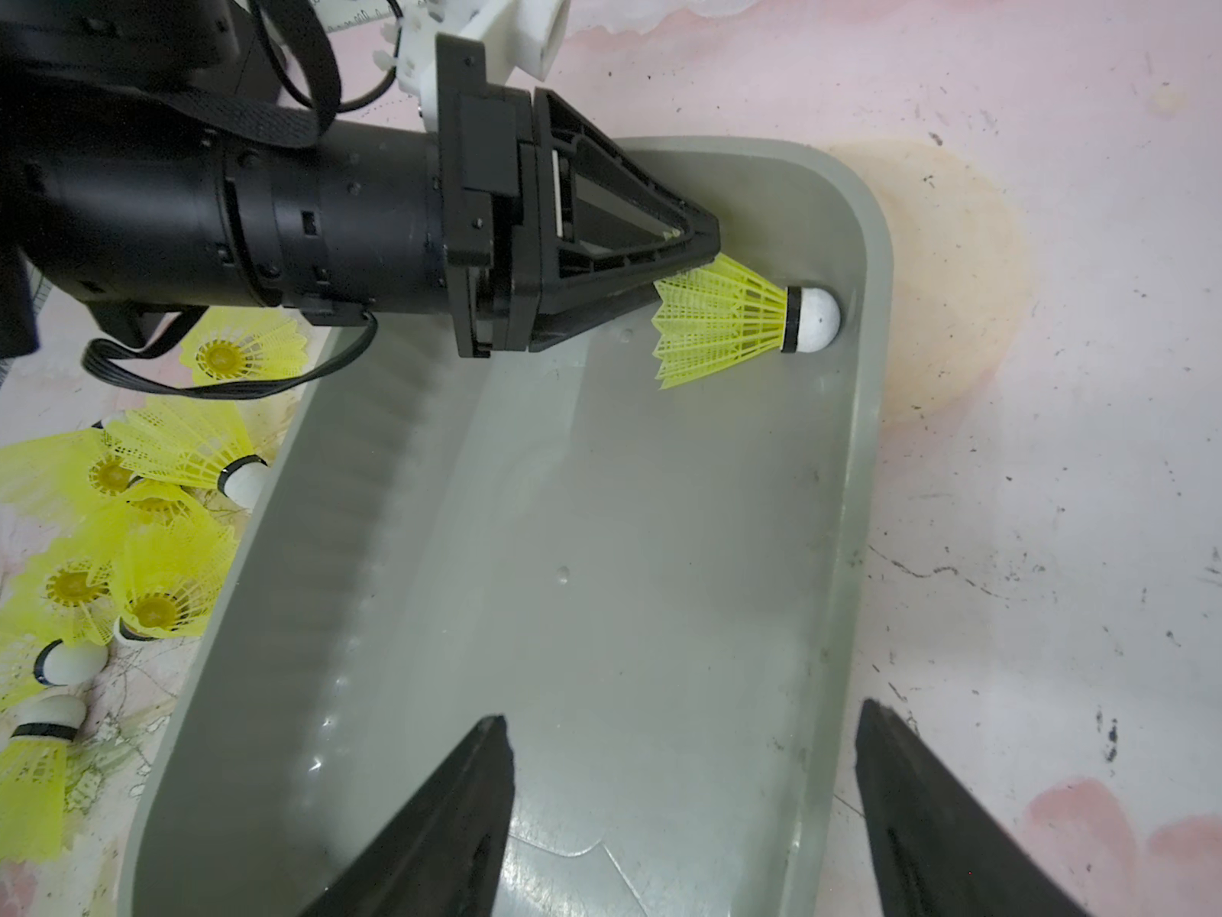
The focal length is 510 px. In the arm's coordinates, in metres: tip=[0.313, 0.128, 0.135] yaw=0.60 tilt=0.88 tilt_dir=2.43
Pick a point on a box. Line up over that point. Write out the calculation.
Box: at (628, 571)
Spot straight below the gripper: (770, 702)
Offset right in the picture ≈ -0.062 m
Offset up in the picture ≈ 0.049 m
Picture right, in the arm's axes = (cos(yaw), sin(yaw)) = (cos(0.60), sin(0.60)) = (0.825, 0.565)
Picture up, in the arm's axes = (-sin(yaw), cos(yaw)) = (-0.565, 0.825)
Move = offset right × picture right + offset up × picture up = -0.062 × (0.825, 0.565) + 0.049 × (-0.565, 0.825) = (-0.079, 0.005) m
Target = tip + move = (0.313, 0.128) + (-0.079, 0.005) = (0.234, 0.133) m
Length of the move = √((-0.079)² + 0.005²) = 0.079 m
Lined up to begin with (within 0.02 m)? 0.079 ≥ 0.02, so no
